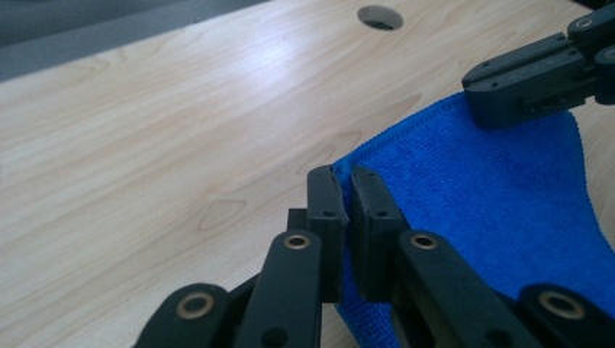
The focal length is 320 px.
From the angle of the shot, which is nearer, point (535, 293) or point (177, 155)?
point (535, 293)

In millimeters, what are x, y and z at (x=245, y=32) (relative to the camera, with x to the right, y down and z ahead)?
(-58, -131, 291)

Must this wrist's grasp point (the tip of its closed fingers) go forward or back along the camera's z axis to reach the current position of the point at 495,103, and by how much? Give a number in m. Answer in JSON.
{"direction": "forward", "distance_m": 0.021}

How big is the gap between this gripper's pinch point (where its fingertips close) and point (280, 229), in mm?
77

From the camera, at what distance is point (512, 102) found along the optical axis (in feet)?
0.433

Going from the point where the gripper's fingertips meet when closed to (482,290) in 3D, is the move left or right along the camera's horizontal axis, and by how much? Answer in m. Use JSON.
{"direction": "right", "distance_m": 0.021}

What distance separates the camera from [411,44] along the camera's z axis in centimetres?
30.5

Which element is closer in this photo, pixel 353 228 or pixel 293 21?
pixel 353 228

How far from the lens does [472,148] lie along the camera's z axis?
0.460 feet

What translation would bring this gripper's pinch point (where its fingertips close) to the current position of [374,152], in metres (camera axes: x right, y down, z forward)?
(0.016, -0.015, 0.006)

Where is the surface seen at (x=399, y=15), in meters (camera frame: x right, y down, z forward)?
(0.098, -0.170, 0.335)

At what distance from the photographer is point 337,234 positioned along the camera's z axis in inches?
3.09

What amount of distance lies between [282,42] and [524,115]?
0.215 m

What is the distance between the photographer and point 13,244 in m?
0.163

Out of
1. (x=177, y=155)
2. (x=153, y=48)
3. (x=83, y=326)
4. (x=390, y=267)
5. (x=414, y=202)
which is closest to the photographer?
(x=390, y=267)

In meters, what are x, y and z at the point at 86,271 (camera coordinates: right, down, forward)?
(-0.113, 0.050, 0.159)

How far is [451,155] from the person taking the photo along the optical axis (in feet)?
0.445

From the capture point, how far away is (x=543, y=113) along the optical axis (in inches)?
5.11

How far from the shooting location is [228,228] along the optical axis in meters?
0.180

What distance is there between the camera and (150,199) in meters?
0.186

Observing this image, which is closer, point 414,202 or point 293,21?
point 414,202

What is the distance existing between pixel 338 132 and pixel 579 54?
13.8cm

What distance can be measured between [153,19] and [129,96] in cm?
128.9

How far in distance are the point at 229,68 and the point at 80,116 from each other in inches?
4.45

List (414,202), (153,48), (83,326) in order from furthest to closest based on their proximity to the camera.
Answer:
(153,48)
(83,326)
(414,202)

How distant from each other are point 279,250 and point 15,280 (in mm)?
166
